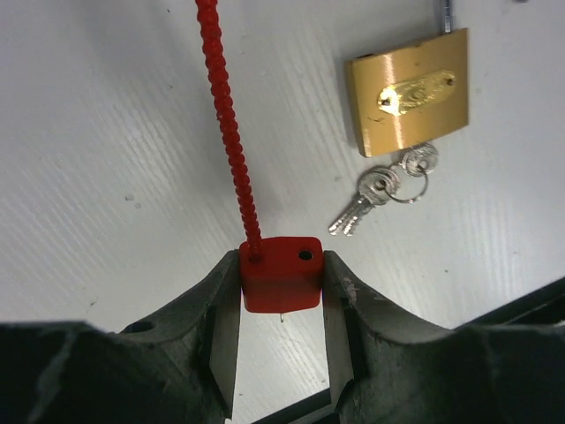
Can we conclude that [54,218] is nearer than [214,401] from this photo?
No

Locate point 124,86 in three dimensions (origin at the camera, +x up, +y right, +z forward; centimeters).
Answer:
(5.3, -7.0, 14.6)

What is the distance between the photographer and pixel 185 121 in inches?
6.15

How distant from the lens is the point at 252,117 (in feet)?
0.53

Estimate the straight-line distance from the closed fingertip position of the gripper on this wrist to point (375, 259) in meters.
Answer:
0.08

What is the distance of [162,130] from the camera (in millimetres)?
156

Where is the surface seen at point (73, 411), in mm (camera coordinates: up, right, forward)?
(-20, -21, 33)

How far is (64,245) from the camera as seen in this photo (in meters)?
0.17

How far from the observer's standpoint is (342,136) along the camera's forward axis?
0.566ft

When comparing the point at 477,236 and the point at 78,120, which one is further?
the point at 477,236

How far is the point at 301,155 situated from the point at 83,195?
106mm

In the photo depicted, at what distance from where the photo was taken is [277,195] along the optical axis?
0.18 metres

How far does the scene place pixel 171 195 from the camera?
6.68 inches

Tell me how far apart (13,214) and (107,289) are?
5.7 centimetres

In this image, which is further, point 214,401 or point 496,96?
point 496,96

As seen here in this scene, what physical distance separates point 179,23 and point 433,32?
11.4 cm

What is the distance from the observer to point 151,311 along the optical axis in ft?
0.65

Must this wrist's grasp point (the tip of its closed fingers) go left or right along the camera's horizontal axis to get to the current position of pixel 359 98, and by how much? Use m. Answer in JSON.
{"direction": "right", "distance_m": 0.034}

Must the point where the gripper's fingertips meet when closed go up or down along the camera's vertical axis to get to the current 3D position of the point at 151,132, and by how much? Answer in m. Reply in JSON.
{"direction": "up", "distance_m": 0.055}

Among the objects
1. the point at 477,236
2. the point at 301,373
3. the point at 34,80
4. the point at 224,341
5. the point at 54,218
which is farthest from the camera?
the point at 301,373

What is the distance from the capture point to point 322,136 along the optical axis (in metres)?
0.17

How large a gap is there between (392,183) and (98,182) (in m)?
0.15

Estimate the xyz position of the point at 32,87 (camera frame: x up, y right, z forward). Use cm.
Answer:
(5.1, -10.5, 14.0)

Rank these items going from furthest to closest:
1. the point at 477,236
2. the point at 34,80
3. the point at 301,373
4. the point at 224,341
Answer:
the point at 301,373
the point at 477,236
the point at 34,80
the point at 224,341

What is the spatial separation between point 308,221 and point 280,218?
0.052ft

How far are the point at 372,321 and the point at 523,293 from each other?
234 mm

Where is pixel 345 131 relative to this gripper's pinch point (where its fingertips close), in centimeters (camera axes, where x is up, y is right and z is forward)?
(5.9, 3.1, 2.2)
